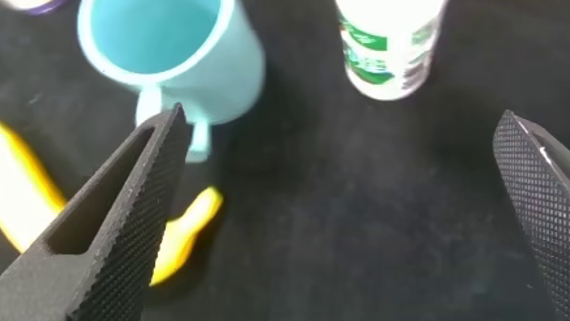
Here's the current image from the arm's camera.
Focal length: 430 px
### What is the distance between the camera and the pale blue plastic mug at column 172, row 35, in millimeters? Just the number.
268

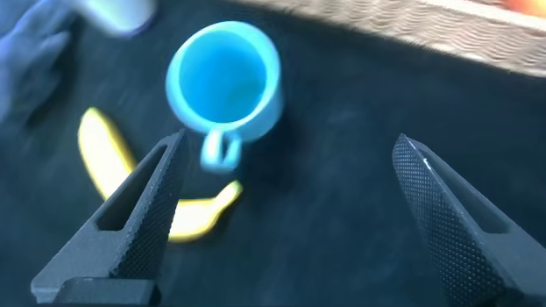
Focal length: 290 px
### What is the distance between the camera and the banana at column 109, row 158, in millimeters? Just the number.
280

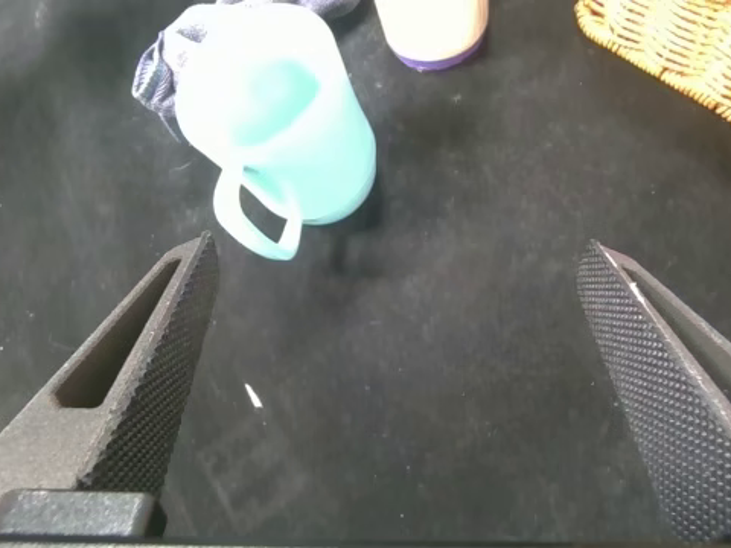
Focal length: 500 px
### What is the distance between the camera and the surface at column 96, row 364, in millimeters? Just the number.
86

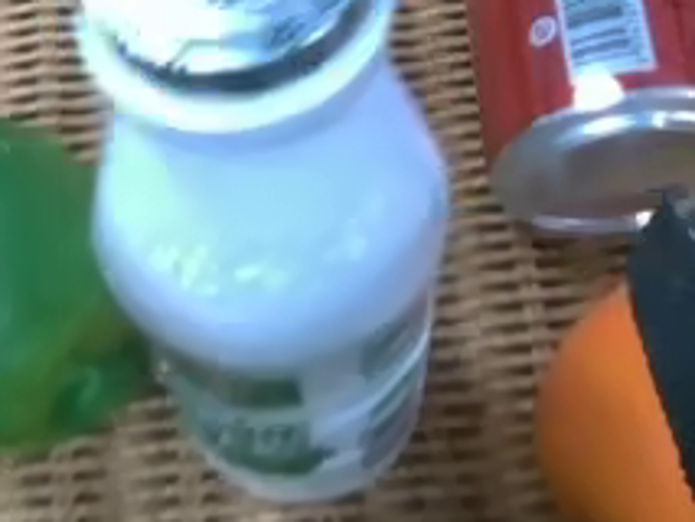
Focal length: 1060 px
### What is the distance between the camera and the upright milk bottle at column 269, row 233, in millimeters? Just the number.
132

